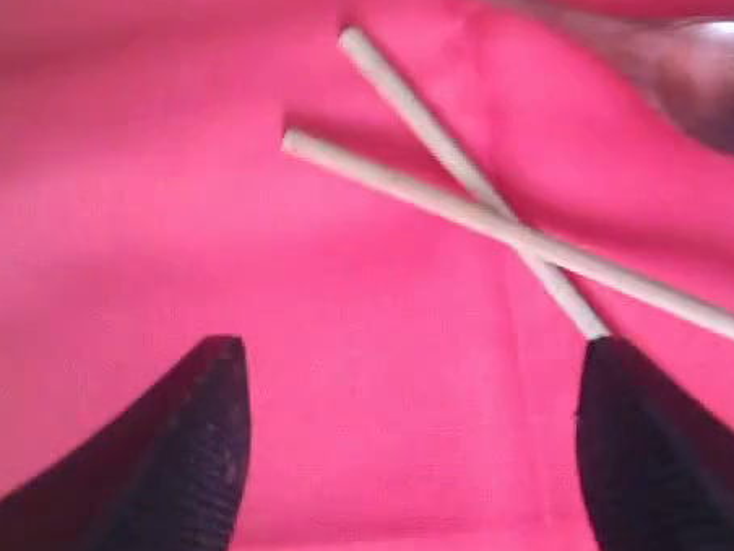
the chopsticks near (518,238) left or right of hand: right
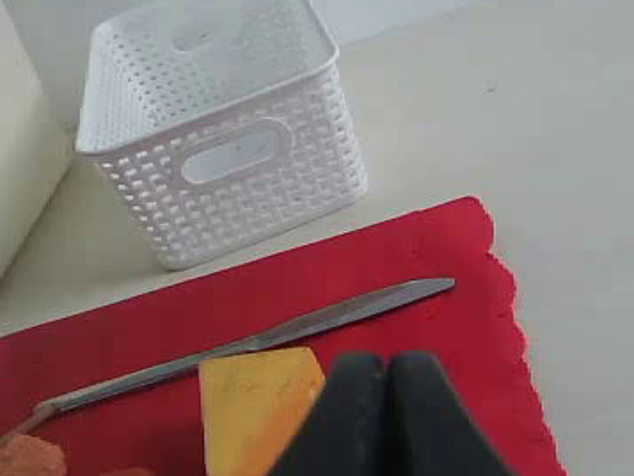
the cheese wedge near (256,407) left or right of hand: left
